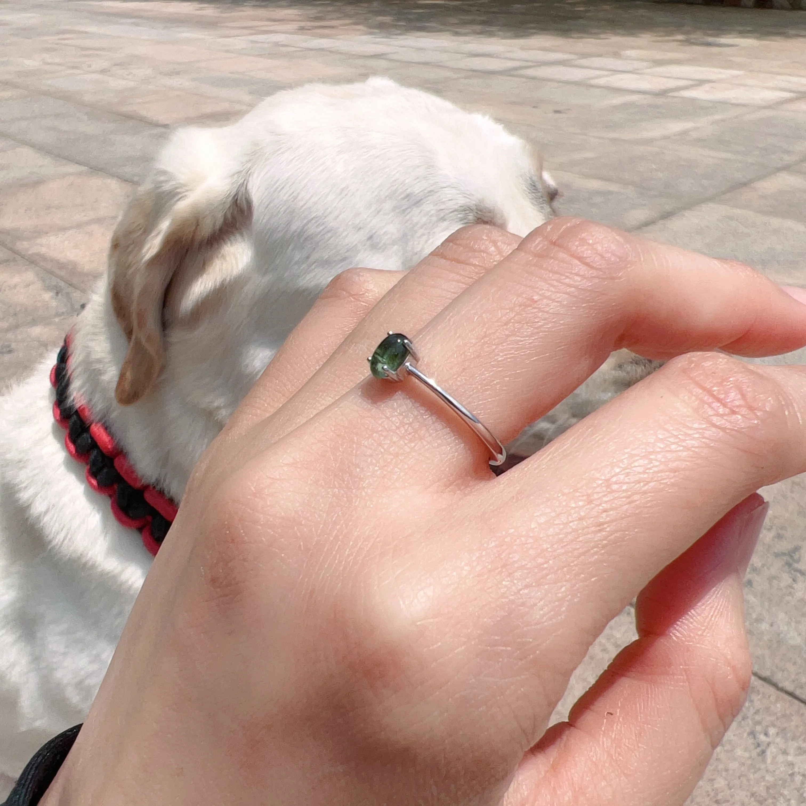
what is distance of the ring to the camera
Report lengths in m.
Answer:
0.129 m.
